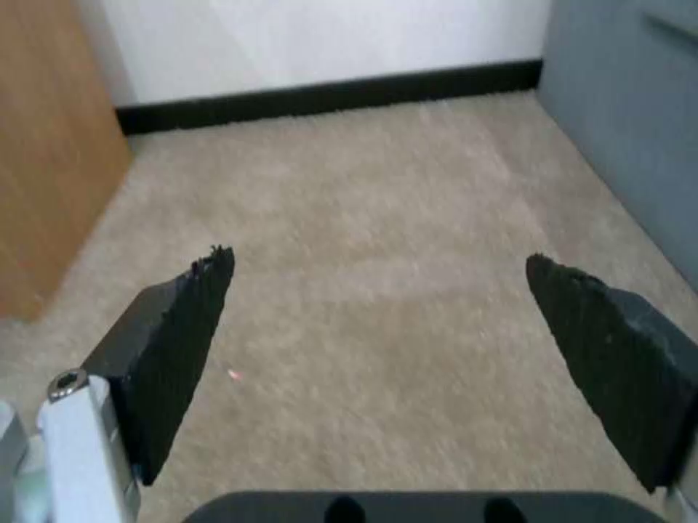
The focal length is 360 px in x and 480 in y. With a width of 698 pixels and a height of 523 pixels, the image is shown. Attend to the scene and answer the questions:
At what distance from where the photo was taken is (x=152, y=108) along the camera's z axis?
28.58 inches

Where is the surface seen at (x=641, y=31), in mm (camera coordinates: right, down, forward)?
(376, -226, 451)

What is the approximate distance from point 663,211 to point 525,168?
0.196 m

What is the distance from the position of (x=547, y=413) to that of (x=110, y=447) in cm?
37.4

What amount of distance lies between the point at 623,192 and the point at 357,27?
49.7cm

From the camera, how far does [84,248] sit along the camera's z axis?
1.769 ft

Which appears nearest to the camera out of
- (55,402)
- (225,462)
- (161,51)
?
(55,402)

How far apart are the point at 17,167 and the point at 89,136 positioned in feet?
0.472

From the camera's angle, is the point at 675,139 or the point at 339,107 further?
the point at 339,107

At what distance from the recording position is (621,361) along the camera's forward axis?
82mm

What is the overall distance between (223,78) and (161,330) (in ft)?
2.388

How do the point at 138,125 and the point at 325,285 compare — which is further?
the point at 138,125

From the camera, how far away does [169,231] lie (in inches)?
21.70

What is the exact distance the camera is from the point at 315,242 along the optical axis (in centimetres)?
51.4

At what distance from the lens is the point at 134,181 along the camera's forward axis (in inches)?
25.42

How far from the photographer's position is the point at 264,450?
33.7cm

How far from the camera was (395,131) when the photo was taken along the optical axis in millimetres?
701

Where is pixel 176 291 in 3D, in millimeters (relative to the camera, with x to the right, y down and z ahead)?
(-44, 5, 90)

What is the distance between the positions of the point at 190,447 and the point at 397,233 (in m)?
0.328

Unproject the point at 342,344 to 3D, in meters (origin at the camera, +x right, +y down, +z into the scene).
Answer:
(-0.007, 0.069, 0.404)

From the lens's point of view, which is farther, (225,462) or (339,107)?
(339,107)

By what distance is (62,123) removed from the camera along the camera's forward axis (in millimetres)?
526

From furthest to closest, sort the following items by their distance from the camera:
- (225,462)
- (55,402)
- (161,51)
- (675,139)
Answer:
(161,51) → (675,139) → (225,462) → (55,402)
